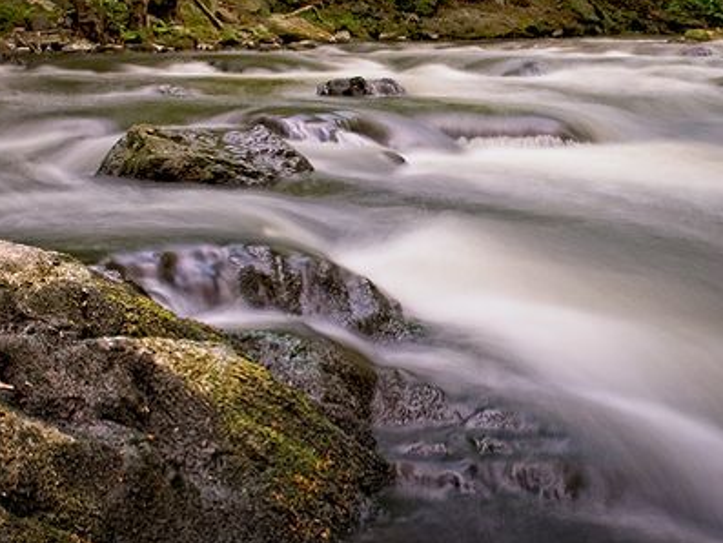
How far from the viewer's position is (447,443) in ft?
9.63

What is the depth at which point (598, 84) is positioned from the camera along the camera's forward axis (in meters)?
10.4

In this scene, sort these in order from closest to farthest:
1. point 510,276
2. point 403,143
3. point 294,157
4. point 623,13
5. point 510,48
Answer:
point 510,276 → point 294,157 → point 403,143 → point 510,48 → point 623,13

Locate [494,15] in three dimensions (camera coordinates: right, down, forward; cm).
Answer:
(251, -481, 1709)

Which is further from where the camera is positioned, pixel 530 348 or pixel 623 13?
pixel 623 13

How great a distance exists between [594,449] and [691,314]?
1.30 meters

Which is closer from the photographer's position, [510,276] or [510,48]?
[510,276]

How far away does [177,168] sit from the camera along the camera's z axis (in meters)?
5.32

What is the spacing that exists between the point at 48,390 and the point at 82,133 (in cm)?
496

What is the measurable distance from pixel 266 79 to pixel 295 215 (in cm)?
528

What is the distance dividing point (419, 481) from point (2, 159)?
4.58 meters

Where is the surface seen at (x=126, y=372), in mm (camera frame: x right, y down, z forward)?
(-616, 260, 2632)

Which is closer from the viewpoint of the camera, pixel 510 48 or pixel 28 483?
pixel 28 483

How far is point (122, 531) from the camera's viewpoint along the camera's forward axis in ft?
7.40

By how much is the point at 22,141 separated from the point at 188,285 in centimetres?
374

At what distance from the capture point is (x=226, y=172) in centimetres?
532

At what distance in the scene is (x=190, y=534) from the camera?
2316 millimetres

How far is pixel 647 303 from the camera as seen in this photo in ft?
13.3

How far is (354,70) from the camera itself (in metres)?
11.2

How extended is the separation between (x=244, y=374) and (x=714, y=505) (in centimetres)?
141

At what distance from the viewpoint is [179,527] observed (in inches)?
91.3

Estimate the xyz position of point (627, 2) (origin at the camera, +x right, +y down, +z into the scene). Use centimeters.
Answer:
(570, -574, 1920)

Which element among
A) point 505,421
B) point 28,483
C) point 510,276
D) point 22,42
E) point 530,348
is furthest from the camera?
point 22,42
